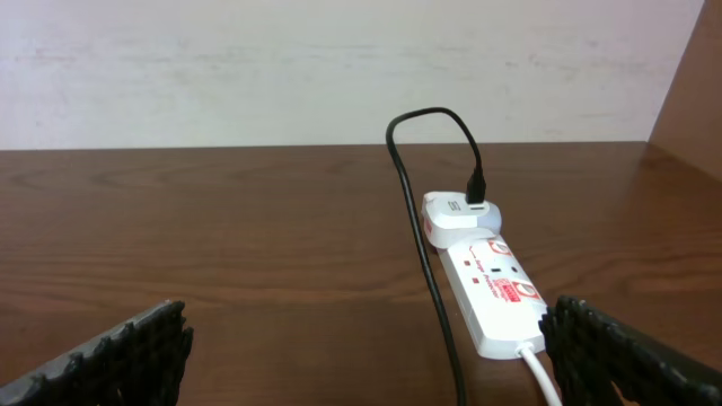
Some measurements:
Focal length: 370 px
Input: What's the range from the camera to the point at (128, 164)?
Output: 56.0 centimeters
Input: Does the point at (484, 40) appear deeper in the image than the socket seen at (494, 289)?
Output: yes
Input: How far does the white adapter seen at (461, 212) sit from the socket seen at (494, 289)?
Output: 9.0 centimeters
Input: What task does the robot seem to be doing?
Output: Plugging in or unplugging a charger or cable
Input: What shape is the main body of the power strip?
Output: It is a long rectangle with rounded corners.
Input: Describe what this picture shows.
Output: Two dark gripper fingers reach over a brown wooden surface where a white power strip has a white adapter and a black cable plugged into it, with a pale wall behind.
